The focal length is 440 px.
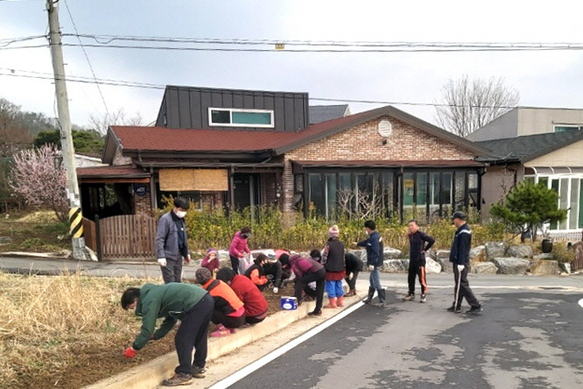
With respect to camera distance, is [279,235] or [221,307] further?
[279,235]

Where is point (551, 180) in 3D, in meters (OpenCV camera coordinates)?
(11.20, -0.62, 18.77)

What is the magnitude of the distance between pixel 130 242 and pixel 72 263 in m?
1.65

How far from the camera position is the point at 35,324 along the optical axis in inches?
209

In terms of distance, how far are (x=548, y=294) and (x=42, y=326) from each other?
995cm

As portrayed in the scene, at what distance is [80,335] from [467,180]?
680 inches

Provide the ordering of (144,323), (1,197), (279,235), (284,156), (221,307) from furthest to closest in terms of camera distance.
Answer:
(1,197) → (284,156) → (279,235) → (221,307) → (144,323)

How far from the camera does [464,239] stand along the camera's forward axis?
773cm

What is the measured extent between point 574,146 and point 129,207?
62.7 feet

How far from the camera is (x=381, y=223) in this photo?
14758 mm

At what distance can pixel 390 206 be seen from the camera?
1822cm

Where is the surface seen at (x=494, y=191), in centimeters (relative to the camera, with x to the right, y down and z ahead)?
(957, -14, 2061)

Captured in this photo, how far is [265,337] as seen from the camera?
632cm

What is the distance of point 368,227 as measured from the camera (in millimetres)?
8281

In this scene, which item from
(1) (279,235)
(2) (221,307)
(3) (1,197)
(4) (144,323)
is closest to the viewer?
(4) (144,323)

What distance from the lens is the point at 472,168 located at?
18.8 m

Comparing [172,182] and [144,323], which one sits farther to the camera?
[172,182]

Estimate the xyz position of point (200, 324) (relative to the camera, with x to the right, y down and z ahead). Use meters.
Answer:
(-0.96, 1.38, 4.64)

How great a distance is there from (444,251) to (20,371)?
12.2m

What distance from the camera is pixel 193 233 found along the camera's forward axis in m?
13.5

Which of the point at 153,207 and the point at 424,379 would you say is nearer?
the point at 424,379

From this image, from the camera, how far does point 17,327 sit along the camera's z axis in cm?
514

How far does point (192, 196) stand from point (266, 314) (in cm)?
1161
